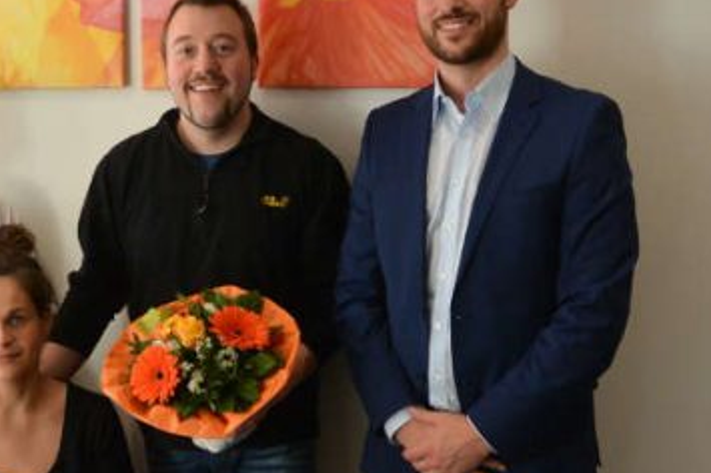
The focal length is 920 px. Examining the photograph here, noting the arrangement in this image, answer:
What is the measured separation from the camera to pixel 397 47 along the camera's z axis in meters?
2.14

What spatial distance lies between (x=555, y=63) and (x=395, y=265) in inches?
25.9

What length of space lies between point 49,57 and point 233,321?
3.25 ft

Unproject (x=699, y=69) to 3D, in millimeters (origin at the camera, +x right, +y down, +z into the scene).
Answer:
(737, -360, 2072)

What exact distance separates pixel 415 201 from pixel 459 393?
1.23 ft

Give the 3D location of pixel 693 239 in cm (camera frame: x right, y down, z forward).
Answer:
(74, 1, 211)

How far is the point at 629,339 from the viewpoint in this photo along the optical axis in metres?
2.15

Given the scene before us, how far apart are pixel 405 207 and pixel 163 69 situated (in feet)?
2.70

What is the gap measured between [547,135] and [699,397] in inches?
32.2

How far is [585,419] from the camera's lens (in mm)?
1806

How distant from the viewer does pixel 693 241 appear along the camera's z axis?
83.2 inches

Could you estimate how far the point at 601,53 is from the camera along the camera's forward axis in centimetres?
209

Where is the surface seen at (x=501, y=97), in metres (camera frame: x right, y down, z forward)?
(0.27, -0.26, 1.78)

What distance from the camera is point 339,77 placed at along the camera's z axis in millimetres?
2169

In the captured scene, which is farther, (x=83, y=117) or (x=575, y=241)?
(x=83, y=117)

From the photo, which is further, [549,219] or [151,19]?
[151,19]

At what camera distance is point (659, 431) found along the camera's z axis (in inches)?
85.0

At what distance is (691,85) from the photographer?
2.08 metres

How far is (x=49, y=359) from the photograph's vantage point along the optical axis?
2031mm

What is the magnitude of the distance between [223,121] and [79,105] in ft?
1.95

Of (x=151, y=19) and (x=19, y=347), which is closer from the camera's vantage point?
(x=19, y=347)
